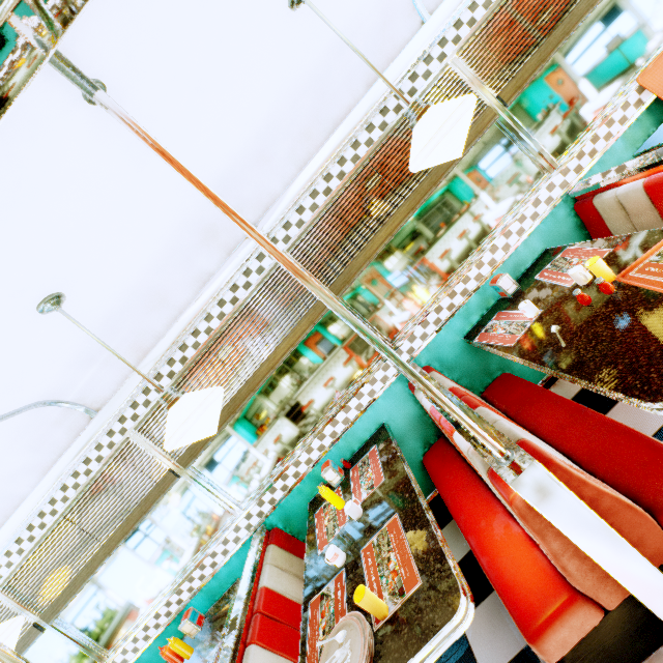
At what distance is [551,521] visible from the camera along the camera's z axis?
4.14 ft

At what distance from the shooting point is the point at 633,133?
2684 millimetres

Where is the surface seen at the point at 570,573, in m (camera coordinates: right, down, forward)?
(0.97, 0.99, 1.35)

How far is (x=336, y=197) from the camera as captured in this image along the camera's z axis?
8.75 ft

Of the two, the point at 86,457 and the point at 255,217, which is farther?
the point at 86,457

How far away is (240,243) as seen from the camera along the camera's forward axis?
258 cm

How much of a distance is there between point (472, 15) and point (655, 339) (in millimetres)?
2716

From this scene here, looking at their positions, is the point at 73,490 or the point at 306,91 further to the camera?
the point at 73,490

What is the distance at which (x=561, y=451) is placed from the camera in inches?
74.9

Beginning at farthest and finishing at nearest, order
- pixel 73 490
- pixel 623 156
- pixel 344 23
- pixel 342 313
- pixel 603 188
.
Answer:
pixel 73 490 > pixel 623 156 > pixel 603 188 > pixel 344 23 > pixel 342 313

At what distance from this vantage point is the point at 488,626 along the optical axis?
2.01 meters

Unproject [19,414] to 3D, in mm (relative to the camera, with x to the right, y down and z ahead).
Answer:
(-2219, 593, 2355)

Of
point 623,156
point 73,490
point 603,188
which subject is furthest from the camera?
point 73,490

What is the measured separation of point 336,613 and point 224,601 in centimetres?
181

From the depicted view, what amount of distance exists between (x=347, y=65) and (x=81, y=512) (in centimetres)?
431

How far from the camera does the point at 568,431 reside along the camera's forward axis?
6.39 feet

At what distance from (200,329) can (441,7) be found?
9.96 ft

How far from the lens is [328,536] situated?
2.34 metres

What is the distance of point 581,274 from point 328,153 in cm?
189

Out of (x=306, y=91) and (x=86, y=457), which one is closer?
(x=306, y=91)

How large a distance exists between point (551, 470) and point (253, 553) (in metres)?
2.43

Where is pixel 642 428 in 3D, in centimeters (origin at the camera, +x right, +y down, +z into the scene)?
(197, 61, 209)

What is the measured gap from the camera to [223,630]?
2604 mm
